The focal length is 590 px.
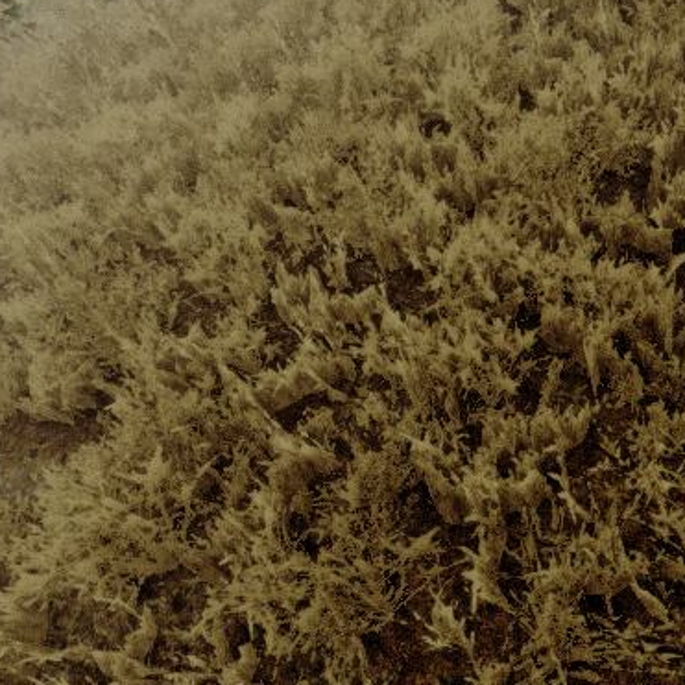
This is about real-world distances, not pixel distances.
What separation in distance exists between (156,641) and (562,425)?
195 cm

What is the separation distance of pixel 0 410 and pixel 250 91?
3.18 metres

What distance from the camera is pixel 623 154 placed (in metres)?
3.54

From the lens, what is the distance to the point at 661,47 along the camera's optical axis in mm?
3457

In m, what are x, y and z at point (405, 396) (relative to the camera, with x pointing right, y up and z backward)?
(0.32, -0.25, -3.04)

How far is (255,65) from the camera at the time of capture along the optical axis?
204 inches

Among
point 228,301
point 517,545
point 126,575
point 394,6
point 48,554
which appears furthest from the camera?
point 394,6

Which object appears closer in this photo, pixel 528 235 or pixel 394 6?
pixel 528 235

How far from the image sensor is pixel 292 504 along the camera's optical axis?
8.83 ft

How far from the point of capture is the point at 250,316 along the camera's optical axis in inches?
139

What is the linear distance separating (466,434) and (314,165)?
2209mm

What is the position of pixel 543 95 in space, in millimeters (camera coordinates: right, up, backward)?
(1342, 1656, -3705)

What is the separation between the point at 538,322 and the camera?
9.98 feet

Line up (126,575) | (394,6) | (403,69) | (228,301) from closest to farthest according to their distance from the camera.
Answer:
(126,575) → (228,301) → (403,69) → (394,6)

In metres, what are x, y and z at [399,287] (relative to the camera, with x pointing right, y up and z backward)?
(0.35, 0.35, -3.48)

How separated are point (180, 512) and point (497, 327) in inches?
64.0

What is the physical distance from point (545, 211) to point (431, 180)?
67 cm

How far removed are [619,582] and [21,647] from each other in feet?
7.78

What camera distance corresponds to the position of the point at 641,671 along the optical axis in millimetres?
2013

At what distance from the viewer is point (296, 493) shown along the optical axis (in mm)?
2893

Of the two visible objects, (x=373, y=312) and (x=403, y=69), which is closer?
(x=373, y=312)

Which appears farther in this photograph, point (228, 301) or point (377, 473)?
point (228, 301)

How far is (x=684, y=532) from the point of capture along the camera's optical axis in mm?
2260
